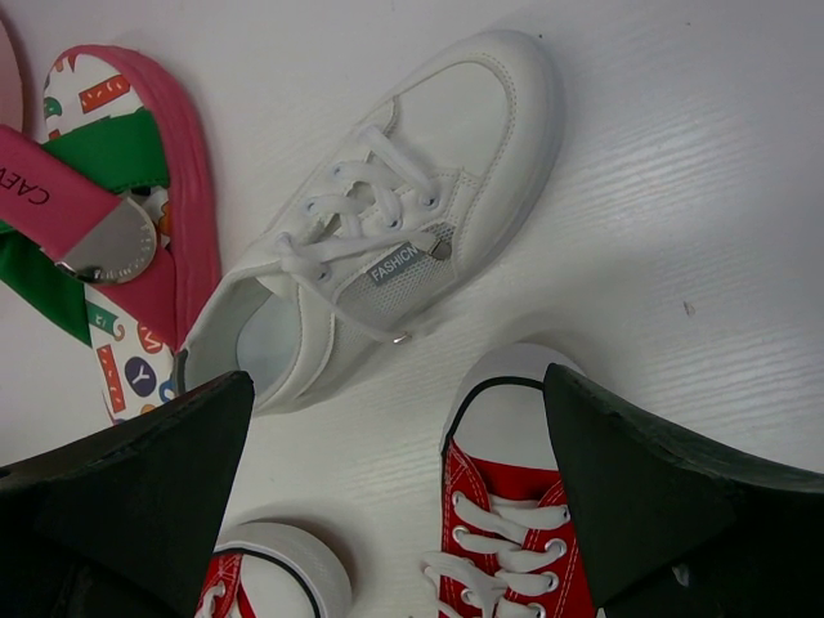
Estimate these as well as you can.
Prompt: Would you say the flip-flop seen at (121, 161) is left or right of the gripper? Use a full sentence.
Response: To center on the flip-flop seen at (121, 161), the arm must translate left.

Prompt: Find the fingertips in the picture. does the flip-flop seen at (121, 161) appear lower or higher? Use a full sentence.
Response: In the picture, the flip-flop seen at (121, 161) appears higher than the fingertips.

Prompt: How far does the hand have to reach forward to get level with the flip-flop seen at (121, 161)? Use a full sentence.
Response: Only counting the approach direction, the flip-flop seen at (121, 161) is forward of the fingertip plane by 164 millimeters.

